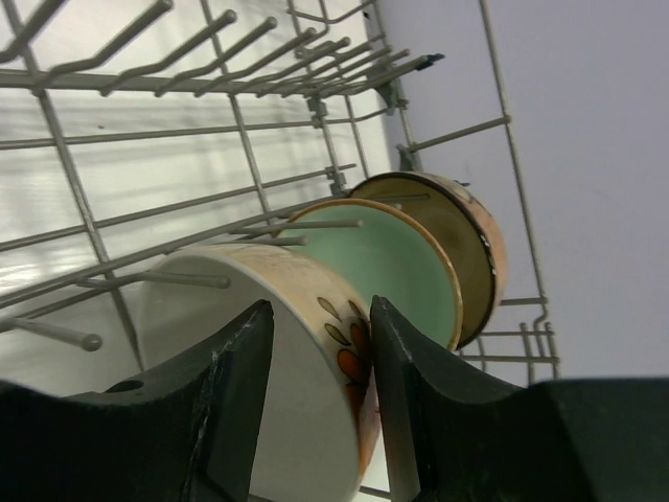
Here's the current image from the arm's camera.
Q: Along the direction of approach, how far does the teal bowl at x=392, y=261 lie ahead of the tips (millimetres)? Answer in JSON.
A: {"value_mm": 70}
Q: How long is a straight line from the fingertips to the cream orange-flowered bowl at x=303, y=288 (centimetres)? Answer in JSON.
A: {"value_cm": 1.3}
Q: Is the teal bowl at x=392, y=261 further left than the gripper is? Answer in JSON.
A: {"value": false}
